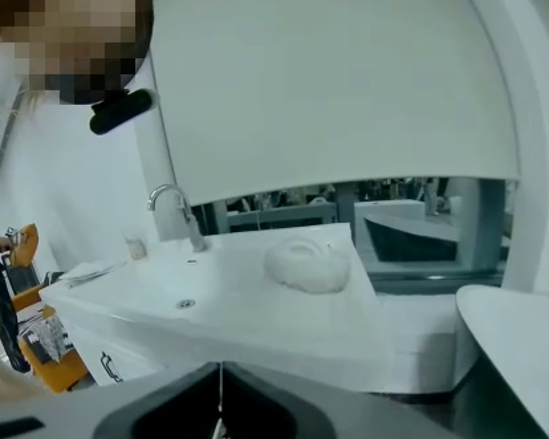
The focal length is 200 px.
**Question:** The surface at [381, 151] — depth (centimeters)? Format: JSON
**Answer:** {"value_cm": 72.6}

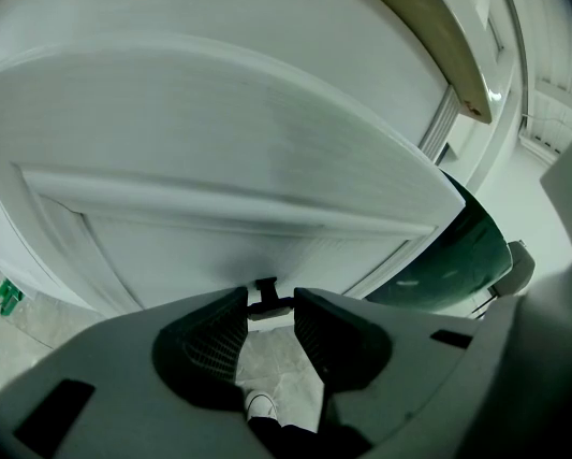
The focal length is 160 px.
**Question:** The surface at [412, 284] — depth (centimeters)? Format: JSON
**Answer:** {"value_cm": 67.0}

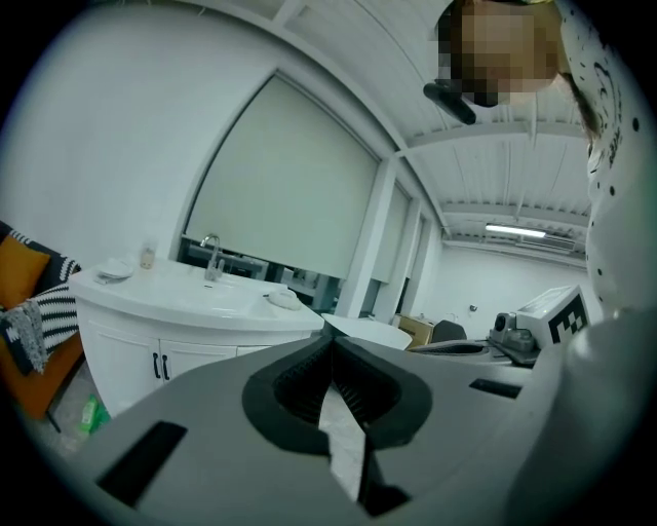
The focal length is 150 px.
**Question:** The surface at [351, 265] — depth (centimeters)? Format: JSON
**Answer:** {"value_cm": 175.2}

